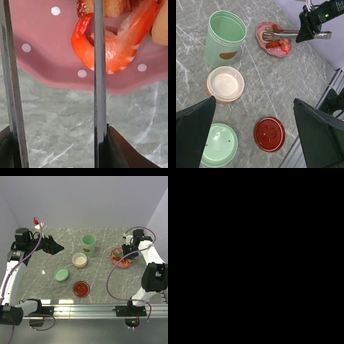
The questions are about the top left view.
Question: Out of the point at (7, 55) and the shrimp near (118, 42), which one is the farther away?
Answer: The shrimp near (118, 42)

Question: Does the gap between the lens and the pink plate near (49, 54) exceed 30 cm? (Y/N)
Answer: N

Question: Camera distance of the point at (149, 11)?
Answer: 20.3 cm

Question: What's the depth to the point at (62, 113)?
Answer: 27.0 cm

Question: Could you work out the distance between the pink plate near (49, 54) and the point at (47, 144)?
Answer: 9.4 cm

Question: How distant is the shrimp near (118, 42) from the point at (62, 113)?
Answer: 8.6 cm

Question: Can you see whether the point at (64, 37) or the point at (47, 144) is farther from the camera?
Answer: The point at (47, 144)

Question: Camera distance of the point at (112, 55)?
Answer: 22.3 cm

